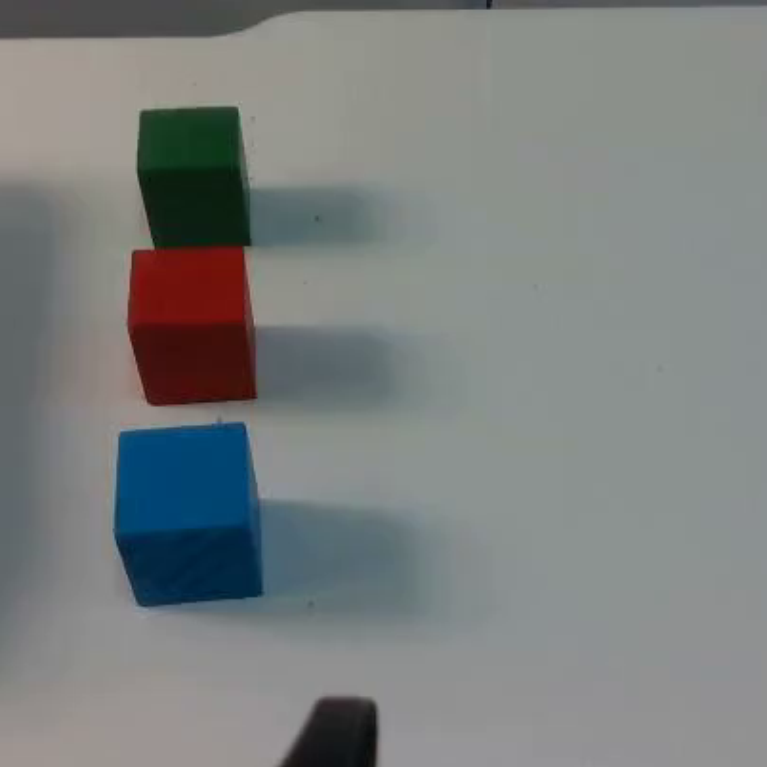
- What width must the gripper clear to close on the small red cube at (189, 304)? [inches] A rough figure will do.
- Close to 2 in.
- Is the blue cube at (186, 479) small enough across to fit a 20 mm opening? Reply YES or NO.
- NO
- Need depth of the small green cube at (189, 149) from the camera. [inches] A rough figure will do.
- The small green cube at (189, 149) sits about 22 in away.
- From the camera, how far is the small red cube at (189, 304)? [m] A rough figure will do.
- Looks like 0.50 m.
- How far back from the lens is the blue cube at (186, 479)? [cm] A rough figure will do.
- 43 cm.
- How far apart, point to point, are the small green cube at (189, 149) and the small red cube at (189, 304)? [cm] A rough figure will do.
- They're about 11 cm apart.
